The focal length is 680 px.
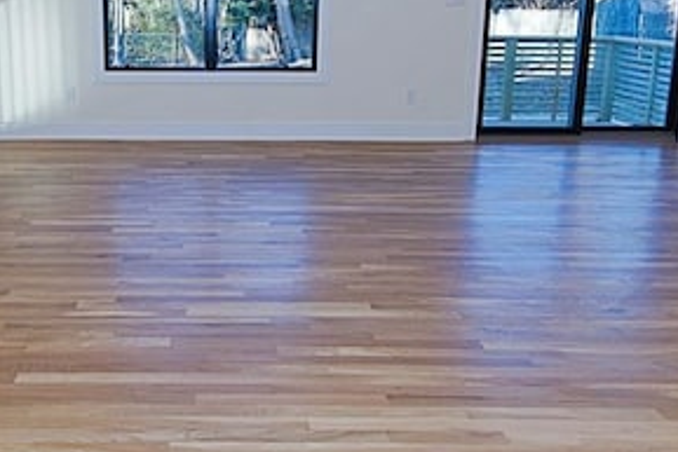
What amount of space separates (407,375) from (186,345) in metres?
0.75

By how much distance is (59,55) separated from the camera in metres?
5.18

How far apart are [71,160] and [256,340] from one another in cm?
291

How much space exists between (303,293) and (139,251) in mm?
857

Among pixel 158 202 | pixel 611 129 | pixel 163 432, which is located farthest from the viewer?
pixel 611 129

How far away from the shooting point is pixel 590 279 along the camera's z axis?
10.7 feet

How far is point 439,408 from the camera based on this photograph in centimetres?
222

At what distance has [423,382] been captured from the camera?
2.35 metres

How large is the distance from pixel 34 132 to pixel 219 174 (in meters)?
1.99

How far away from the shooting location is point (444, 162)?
5.17m

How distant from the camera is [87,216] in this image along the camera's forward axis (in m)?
3.61

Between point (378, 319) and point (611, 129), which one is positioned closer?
point (378, 319)

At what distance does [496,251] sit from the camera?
3.51 metres

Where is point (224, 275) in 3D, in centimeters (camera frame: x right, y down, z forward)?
(-52, 21, 300)

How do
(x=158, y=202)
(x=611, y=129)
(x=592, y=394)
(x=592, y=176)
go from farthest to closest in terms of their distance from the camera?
(x=611, y=129) → (x=592, y=176) → (x=158, y=202) → (x=592, y=394)

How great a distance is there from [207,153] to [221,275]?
2.30 metres

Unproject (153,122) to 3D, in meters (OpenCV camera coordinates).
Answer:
(-1.57, -0.87, 5.50)

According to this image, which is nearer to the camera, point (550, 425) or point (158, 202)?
point (550, 425)

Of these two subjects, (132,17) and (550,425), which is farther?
(132,17)

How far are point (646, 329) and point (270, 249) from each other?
5.06ft

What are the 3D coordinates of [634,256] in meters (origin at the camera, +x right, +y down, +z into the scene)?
(1.36, 0.11, 3.59)

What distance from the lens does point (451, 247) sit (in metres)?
3.53

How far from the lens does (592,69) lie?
245 inches
